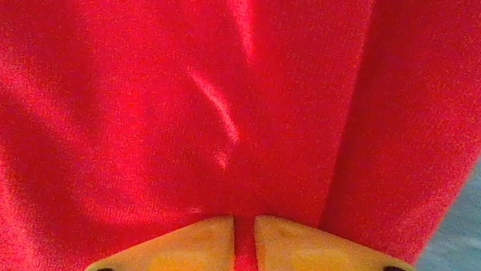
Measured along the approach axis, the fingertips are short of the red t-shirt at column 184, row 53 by 8 millimetres.
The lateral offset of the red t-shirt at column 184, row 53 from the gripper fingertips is 15 millimetres to the left.
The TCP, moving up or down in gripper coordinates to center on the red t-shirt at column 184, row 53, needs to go 46 millimetres up.
